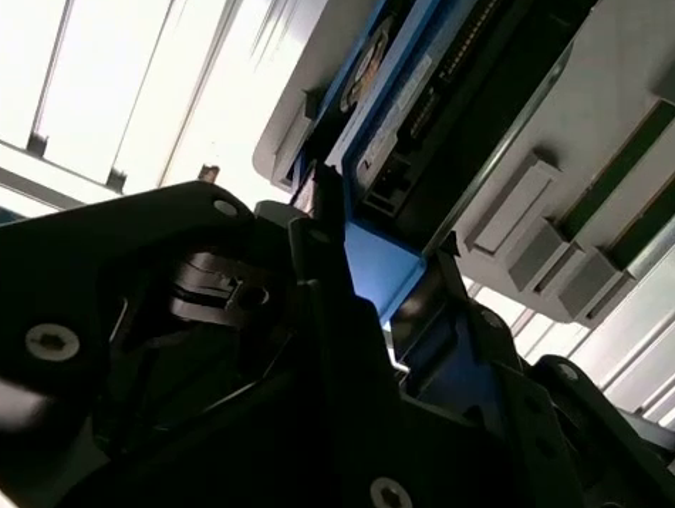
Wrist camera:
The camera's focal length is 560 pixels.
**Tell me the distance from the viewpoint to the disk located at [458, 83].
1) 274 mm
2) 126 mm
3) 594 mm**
2) 126 mm

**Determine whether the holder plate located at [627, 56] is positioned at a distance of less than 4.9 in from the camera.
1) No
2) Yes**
1) No

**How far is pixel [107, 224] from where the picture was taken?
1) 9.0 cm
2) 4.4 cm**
1) 9.0 cm

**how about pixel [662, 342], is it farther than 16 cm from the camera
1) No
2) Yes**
2) Yes

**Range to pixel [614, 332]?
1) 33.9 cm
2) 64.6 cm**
1) 33.9 cm

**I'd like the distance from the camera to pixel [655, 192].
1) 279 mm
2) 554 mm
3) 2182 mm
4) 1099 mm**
1) 279 mm

